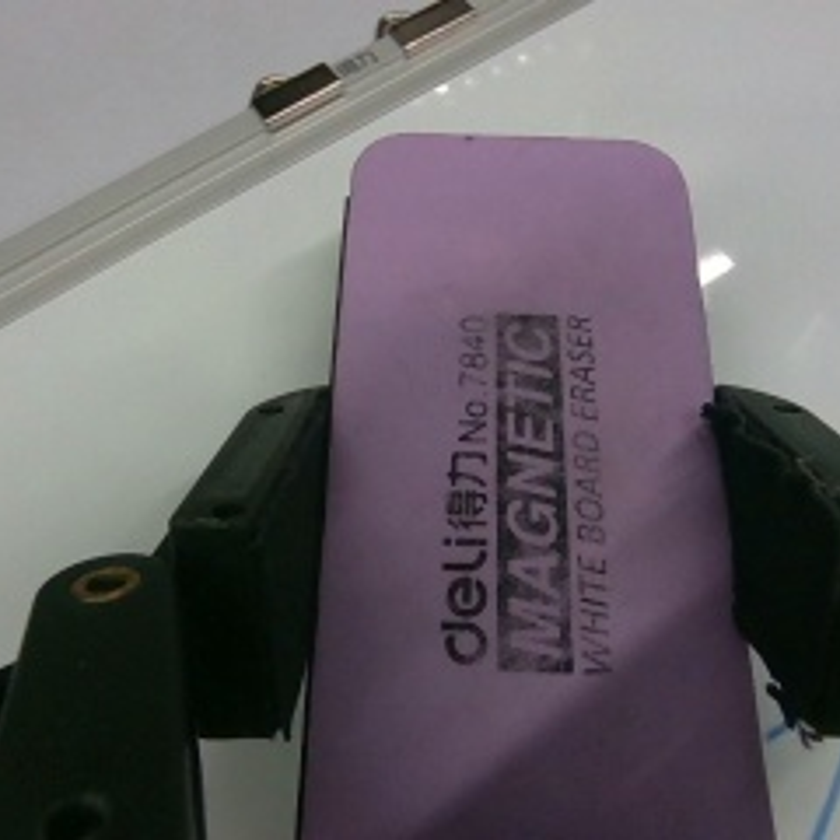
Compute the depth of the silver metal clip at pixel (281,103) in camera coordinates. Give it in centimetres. 15.8
